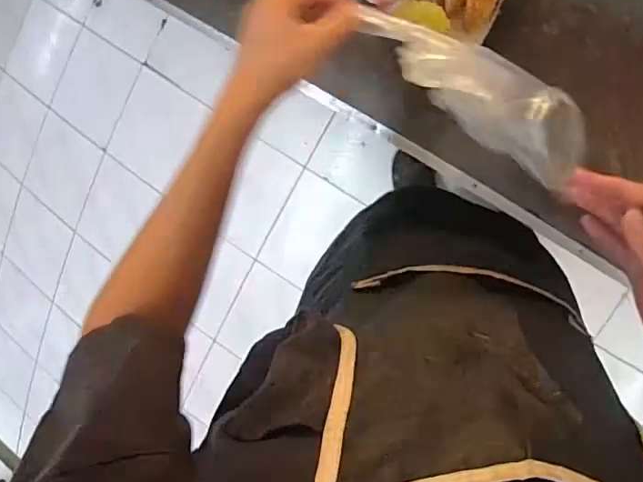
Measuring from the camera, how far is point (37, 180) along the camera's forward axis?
5.746ft

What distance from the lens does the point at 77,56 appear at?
166.6cm

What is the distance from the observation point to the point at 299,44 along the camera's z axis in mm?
392

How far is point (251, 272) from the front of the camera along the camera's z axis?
1601 mm

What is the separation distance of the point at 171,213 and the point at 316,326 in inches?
4.94

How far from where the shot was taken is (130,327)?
354 millimetres

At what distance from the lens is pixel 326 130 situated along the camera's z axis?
57.35 inches

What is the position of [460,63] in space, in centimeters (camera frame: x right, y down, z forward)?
(9.8, -12.6, 37.5)

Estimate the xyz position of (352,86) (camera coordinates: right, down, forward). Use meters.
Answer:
(0.033, -0.170, 0.599)

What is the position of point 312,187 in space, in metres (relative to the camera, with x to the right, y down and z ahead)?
(-0.024, -0.141, 1.479)

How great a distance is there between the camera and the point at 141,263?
14.49 inches

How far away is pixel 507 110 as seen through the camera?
36.6cm

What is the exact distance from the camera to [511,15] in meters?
0.55
